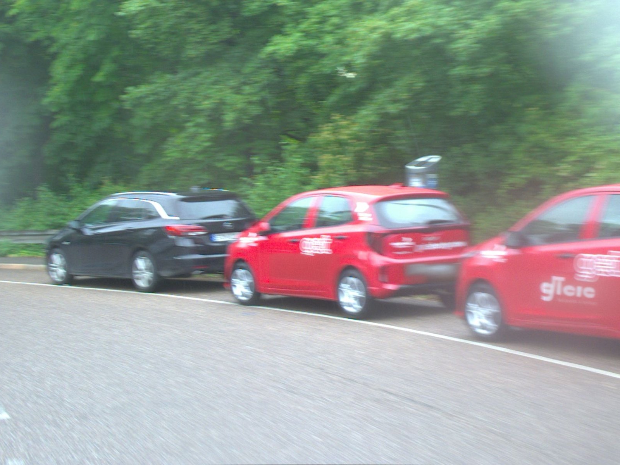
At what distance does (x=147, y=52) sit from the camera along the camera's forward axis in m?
29.9

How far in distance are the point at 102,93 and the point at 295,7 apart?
25.1 feet

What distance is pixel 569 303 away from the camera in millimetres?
11552

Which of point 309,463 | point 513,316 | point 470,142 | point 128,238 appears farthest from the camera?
point 470,142

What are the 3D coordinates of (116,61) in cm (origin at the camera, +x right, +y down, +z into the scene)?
(-498, -435, 3406)

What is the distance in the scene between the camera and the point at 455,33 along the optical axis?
19.1 metres

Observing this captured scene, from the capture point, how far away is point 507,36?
60.2 feet

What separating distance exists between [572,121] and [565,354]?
7.75 meters

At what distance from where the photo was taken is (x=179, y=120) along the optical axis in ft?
101

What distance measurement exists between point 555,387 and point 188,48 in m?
17.2

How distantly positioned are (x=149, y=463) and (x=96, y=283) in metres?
13.8

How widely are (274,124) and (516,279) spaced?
1744 cm

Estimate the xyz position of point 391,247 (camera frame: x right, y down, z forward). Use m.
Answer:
(0.91, 0.17, 14.73)

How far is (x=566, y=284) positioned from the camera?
38.0 feet

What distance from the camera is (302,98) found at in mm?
26601

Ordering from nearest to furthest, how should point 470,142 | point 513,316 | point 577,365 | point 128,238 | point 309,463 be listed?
point 309,463 → point 577,365 → point 513,316 → point 128,238 → point 470,142

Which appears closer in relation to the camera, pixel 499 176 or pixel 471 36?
pixel 471 36

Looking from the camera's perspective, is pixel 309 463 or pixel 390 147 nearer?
pixel 309 463

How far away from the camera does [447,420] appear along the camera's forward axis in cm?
881

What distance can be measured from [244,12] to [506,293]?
531 inches

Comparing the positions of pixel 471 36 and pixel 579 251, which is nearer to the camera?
pixel 579 251

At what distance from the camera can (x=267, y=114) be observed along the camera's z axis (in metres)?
25.2

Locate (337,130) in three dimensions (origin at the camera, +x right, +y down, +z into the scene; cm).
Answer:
(50, -181, 2379)
